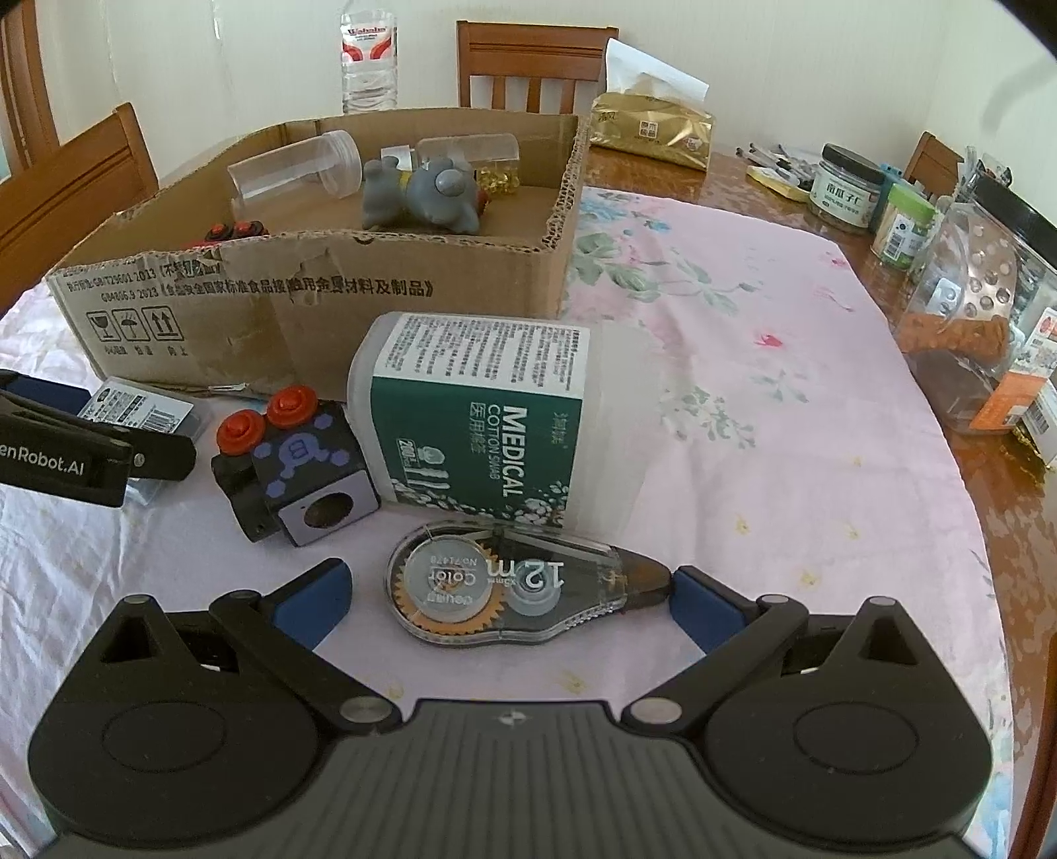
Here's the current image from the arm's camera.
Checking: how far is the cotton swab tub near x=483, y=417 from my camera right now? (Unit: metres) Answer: around 0.122 metres
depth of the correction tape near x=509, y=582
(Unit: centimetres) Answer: around 14.0 centimetres
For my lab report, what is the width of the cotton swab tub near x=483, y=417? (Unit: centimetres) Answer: around 8.1 centimetres
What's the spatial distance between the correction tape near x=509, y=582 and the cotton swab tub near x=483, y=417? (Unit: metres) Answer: around 0.050 metres
